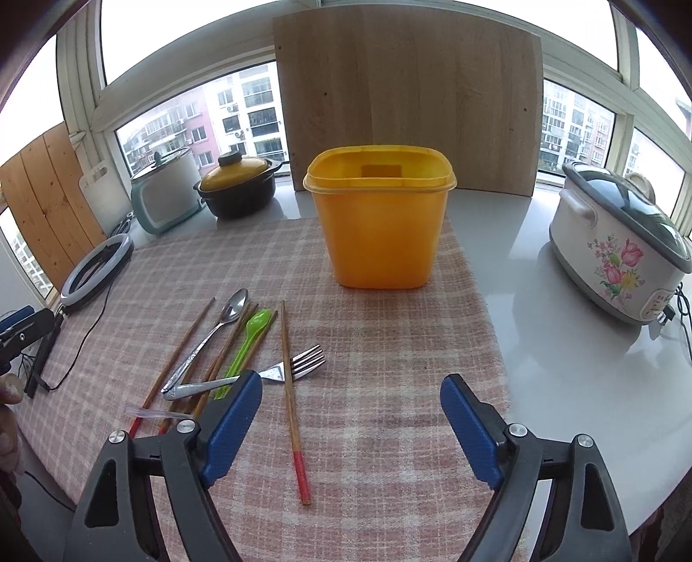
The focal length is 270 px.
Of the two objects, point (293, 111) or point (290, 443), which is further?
point (293, 111)

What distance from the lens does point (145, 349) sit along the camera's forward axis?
282mm

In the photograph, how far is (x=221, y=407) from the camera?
0.081 meters

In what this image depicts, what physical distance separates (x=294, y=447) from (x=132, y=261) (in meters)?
0.532

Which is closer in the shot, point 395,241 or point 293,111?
point 395,241

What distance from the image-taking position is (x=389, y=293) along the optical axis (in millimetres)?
312

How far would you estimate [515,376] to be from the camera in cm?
22.3

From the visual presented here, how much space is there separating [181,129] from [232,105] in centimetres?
17.4

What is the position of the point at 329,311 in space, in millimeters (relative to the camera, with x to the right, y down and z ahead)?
(-21, 12, 301)

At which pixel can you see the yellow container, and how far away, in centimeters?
(381, 225), 23.9 centimeters

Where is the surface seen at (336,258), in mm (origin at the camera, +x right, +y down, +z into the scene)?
(-13, -47, 292)

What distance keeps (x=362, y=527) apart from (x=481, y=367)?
183 millimetres

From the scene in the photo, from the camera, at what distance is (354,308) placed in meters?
0.302

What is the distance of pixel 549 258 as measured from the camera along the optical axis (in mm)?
336

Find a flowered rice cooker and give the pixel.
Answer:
(623, 242)

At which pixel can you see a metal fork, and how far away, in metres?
(299,365), 0.255 metres

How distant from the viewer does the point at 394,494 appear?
6.60 inches

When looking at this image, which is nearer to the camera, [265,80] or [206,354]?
[206,354]

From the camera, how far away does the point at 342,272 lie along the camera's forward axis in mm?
305

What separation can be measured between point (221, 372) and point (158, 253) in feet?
1.164
